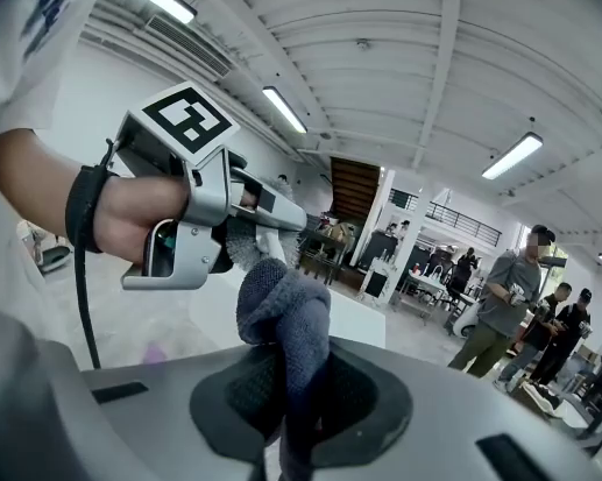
What's the z-distance of point column 342, row 112 from the camera?
A) 525cm
B) 254cm
B
Would point column 444, row 155 be more than 100cm from the camera in this shot?
A) Yes
B) No
A
In this picture, how far from the camera is point column 313, row 249?
A) 423cm
B) 679cm
A
Which is nearer to the camera, would you say: point column 411, row 276 or point column 365, row 93?
A) point column 411, row 276
B) point column 365, row 93
B
